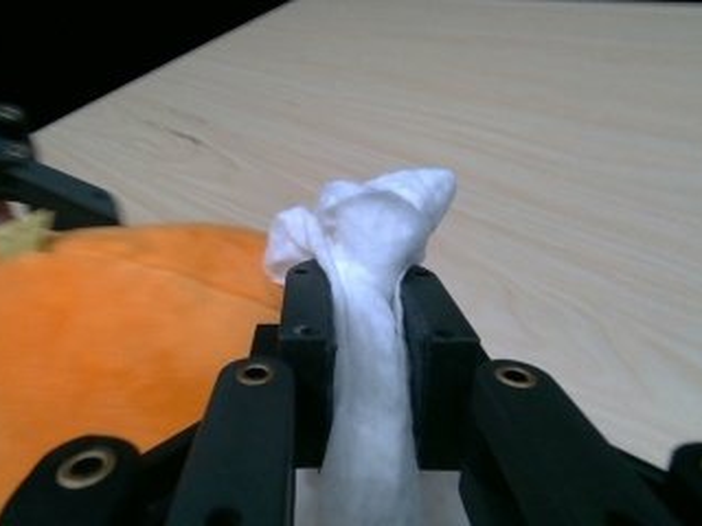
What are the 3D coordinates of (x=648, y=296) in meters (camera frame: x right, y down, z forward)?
(0.121, 0.014, 0.206)

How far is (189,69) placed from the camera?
0.505m

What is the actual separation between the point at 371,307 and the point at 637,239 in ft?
0.618

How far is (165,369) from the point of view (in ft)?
0.313

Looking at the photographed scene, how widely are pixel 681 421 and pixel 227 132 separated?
33.7cm

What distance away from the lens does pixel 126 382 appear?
0.305 ft

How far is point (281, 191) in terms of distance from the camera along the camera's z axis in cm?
30.4

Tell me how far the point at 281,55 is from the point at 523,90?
0.830 ft

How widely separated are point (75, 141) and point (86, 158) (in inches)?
1.95

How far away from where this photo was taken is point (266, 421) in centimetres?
5.8

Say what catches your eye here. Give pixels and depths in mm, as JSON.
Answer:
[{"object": "plush", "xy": [97, 318], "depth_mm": 101}, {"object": "twisted white wipe", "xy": [371, 231], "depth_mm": 102}]

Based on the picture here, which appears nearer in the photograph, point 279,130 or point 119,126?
point 279,130

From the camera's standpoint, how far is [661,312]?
0.657ft

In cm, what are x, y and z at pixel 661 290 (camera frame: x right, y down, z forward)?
(12.7, 1.1, 20.8)

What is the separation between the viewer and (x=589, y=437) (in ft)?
0.190

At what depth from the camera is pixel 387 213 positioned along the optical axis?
0.105 metres

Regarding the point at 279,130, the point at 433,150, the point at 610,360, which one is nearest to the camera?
the point at 610,360

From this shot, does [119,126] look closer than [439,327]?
No
